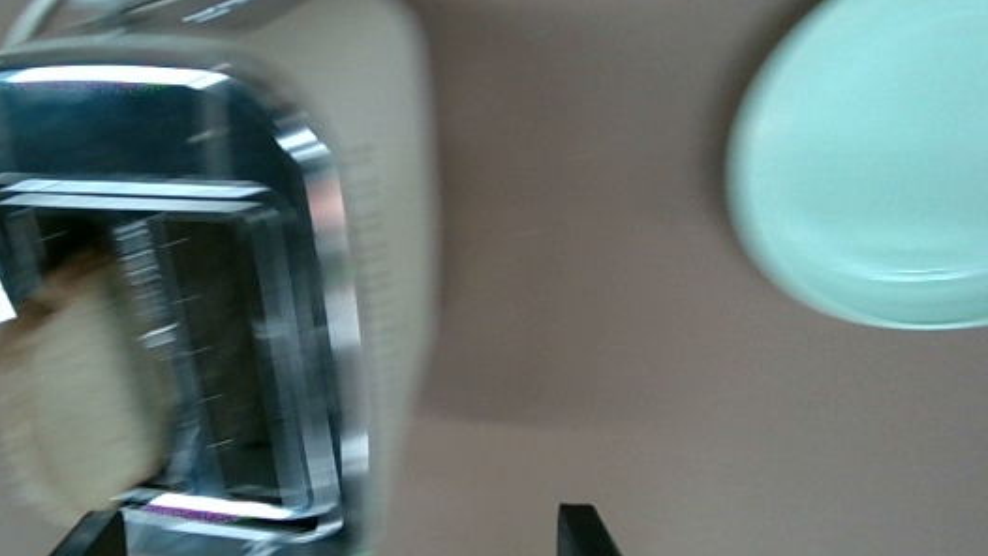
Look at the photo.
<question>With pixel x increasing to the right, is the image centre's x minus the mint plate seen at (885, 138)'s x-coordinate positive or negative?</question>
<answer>negative</answer>
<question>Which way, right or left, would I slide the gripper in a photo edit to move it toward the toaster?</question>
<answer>left</answer>
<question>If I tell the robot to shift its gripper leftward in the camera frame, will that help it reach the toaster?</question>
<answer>yes</answer>
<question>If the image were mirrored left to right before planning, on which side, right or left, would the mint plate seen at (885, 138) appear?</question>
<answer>left</answer>
